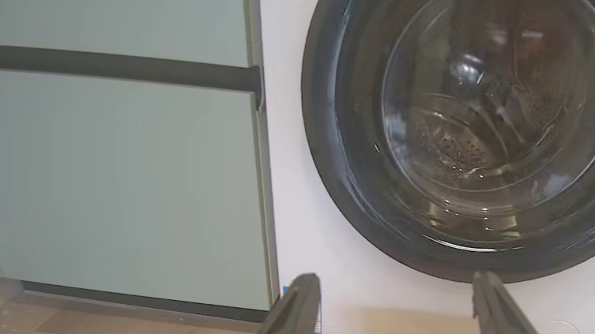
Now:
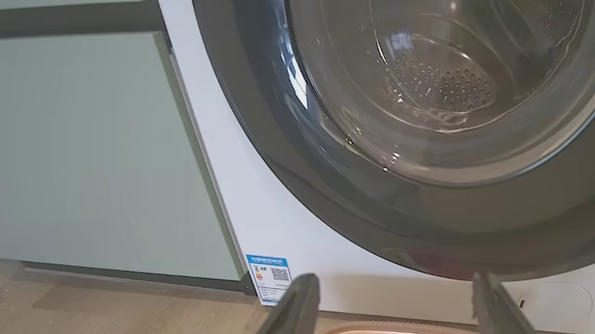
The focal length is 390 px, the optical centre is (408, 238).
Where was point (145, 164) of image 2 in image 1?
[208, 200]
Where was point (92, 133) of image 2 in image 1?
[163, 169]
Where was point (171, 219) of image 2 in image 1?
[217, 250]
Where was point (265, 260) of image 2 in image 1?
hidden
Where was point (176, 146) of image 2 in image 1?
[244, 187]
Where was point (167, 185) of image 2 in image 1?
[223, 220]
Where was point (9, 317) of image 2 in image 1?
out of view
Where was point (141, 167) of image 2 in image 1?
[203, 202]
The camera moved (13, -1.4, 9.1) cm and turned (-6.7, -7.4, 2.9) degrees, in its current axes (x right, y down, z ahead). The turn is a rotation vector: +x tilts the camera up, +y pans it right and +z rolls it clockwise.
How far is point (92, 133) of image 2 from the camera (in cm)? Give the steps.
Match in image 1: (163, 169)
Lens distortion: too large to triangulate
Estimated depth ≈ 50.8 cm
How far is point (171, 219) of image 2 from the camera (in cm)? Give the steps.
Match in image 1: (217, 250)
Lens distortion: small
Corrected for the turn = (217, 250) rotated by (6.7, 7.4, -2.9) degrees = (275, 213)
Disparity in x = 275 − 171 = 104 px
Pixels from centre = 275 − 408 = -133 px
Depth = (focal length × move right − pixels from centre × move ahead) ÷ disparity = (390 × 13 − (-133) × 9.1) ÷ 104 = (5070 − (-1210.3)) ÷ 104 = 6280.3 ÷ 104 = 60.4 cm
